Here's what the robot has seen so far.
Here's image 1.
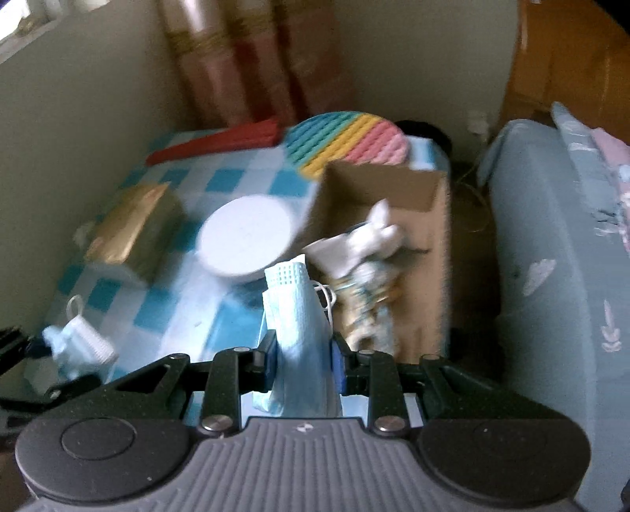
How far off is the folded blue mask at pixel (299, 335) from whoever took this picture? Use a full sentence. The depth of the folded blue mask at pixel (299, 335) is 13 cm.
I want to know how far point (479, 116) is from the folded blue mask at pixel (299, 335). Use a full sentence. The segment joining point (479, 116) and the folded blue mask at pixel (299, 335) has a length of 120 cm.
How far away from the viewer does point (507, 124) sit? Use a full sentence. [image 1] Point (507, 124) lies at roughly 70 cm from the camera.
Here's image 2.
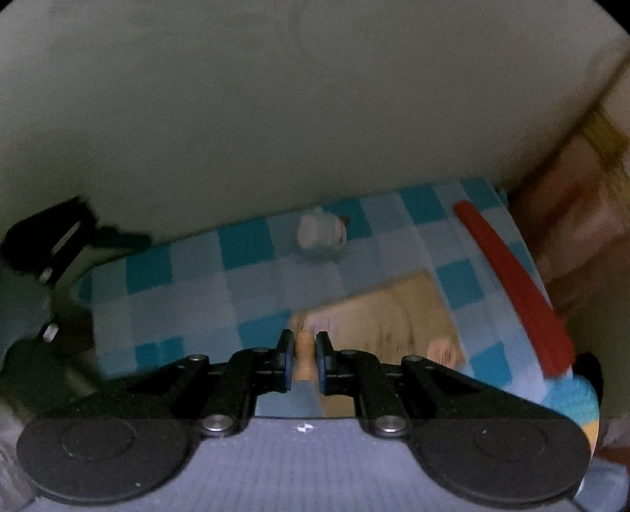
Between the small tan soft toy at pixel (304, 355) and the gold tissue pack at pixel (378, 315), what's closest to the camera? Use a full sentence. Of the small tan soft toy at pixel (304, 355) and the gold tissue pack at pixel (378, 315), the shallower in depth is the small tan soft toy.
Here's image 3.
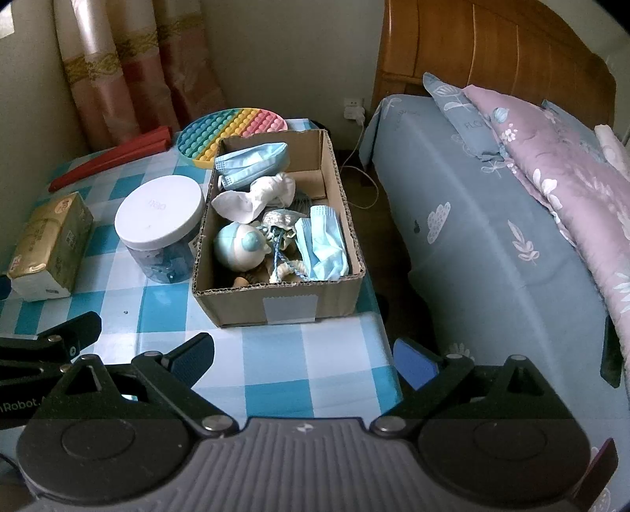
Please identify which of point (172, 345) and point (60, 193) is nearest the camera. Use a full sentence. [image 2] When point (172, 345) and point (60, 193) are compared by distance to the camera, the closer is point (60, 193).
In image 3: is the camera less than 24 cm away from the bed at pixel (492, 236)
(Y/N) N
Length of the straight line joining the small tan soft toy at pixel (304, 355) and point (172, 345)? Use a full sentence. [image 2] From the small tan soft toy at pixel (304, 355) to point (172, 345) it is 18 cm.
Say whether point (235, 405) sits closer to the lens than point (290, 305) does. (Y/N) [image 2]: Y
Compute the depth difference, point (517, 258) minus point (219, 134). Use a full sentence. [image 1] The depth of point (517, 258) exceeds that of point (219, 134) by 16 cm.
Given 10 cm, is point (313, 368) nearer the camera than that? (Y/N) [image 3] N
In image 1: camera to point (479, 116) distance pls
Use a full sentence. The camera's distance to point (479, 116) comes out to 89 cm.
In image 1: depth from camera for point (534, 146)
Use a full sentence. Seen from the camera, point (534, 146) lies at a depth of 58 cm.
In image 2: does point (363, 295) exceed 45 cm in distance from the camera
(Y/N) N
